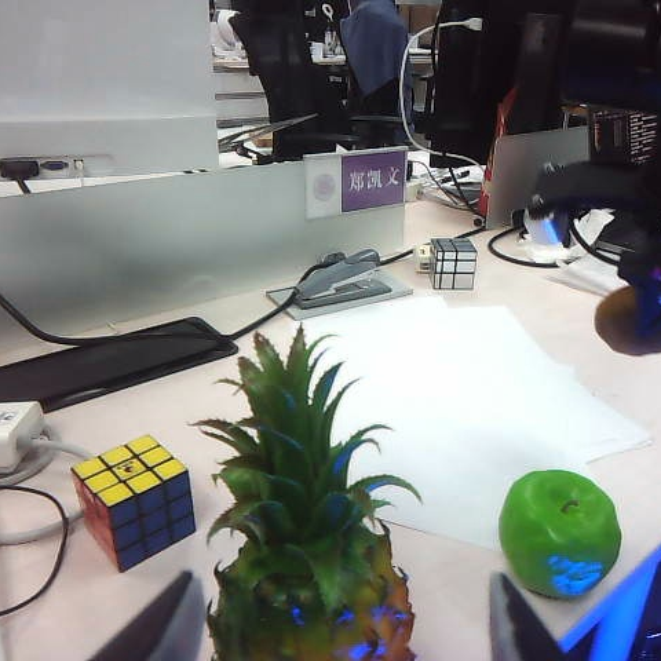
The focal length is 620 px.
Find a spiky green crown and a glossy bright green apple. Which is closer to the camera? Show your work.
Spiky green crown: at (299, 515), depth: about 26.8 cm
Glossy bright green apple: at (559, 523), depth: about 40.4 cm
Comparison: 26.8 < 40.4
Closer to the camera: spiky green crown
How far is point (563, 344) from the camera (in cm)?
75.5
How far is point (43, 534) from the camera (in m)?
0.448
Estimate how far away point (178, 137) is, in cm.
84.7
